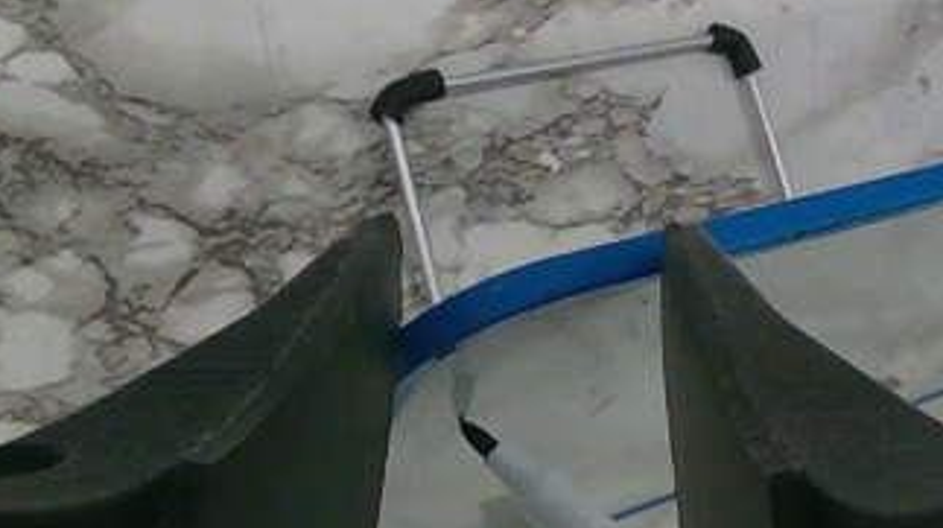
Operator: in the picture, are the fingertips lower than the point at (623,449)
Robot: no
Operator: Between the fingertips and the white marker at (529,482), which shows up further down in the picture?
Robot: the white marker at (529,482)
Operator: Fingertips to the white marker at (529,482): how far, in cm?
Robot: around 5 cm
